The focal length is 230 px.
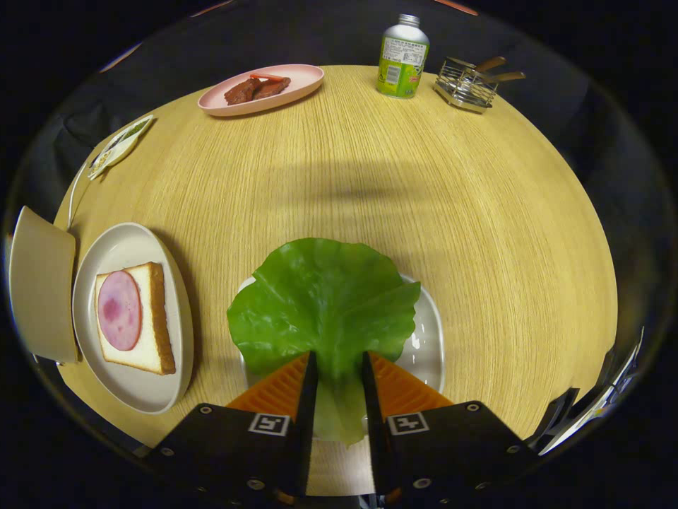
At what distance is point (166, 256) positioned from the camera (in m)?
0.144

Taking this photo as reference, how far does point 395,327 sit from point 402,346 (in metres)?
0.016

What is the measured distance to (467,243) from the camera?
0.173 metres

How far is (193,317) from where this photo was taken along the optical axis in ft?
0.520

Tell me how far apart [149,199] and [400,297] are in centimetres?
29.5

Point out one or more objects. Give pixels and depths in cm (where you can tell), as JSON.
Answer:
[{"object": "round pink ham slice", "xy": [119, 309]}, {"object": "beige toaster", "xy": [41, 283]}, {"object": "broad green lettuce leaf", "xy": [323, 297], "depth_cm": 14.2}, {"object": "white oval plate", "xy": [126, 386]}, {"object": "green-labelled bottle", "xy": [402, 56]}, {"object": "round wooden table", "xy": [482, 212], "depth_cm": 18.1}]

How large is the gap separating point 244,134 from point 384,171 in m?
0.179

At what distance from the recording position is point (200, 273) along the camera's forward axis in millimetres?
172

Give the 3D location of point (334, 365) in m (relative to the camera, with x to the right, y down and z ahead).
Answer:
(-0.003, 0.078, 0.127)

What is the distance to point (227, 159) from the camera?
0.707 ft

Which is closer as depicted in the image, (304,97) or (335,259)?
(335,259)

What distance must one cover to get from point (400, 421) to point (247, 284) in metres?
0.142

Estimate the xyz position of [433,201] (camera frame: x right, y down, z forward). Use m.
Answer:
(0.082, -0.053, 0.186)

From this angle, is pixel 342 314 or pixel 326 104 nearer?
pixel 342 314

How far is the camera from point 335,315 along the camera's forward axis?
13.8cm

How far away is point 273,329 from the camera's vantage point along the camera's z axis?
5.53 inches

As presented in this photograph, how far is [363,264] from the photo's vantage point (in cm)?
15.0

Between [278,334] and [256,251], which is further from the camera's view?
[256,251]
